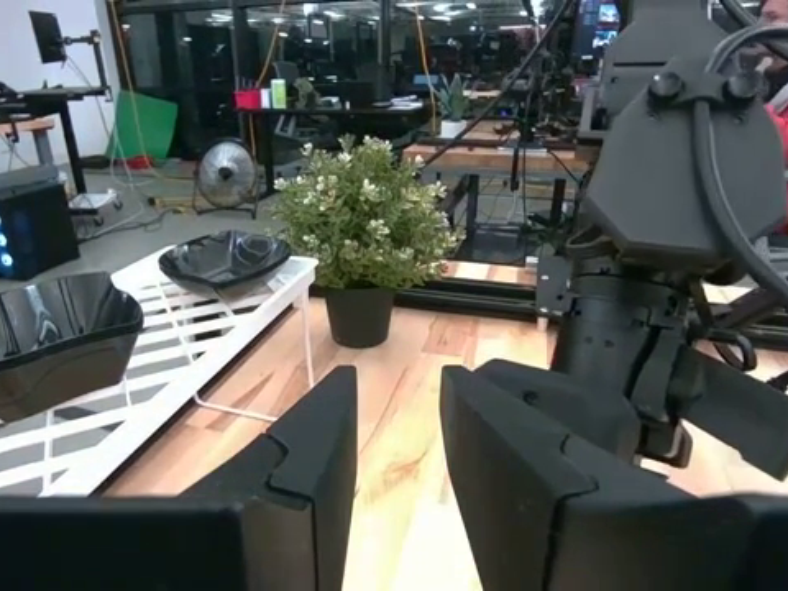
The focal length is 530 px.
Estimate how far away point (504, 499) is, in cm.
7.4
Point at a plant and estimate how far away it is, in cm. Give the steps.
Pixel: (355, 207)
Opposite edges: (274, 212), (440, 212)
Size in the image = 440 - 274 = 166 px
Real size ≈ 16.6 cm
Distance = focal length × real size / size in the image = 530 × 16.6 / 166 = 53.0 cm
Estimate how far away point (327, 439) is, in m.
0.073
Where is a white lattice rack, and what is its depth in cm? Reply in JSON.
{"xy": [51, 453], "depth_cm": 22.5}
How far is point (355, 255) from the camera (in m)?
0.505
